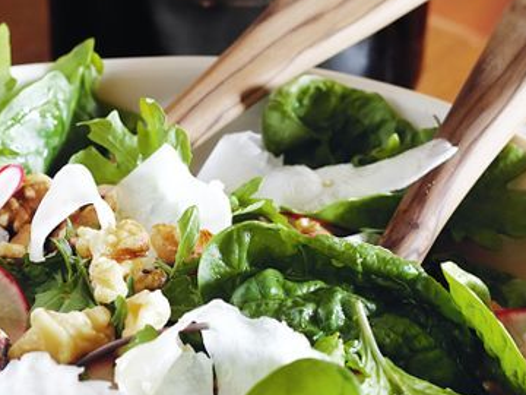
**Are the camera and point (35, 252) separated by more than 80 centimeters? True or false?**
false

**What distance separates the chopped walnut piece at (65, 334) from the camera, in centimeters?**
Looks like 51.2 centimeters.

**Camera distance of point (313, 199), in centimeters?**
Point (313, 199) sits about 60.9 centimeters away.

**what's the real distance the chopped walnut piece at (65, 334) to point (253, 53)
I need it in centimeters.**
They're about 16.3 centimeters apart.

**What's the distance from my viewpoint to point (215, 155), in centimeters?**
Depth: 63.2 centimeters.

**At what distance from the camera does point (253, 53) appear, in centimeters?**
63.5 centimeters.

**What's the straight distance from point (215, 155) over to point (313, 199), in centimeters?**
4.0 centimeters or so.

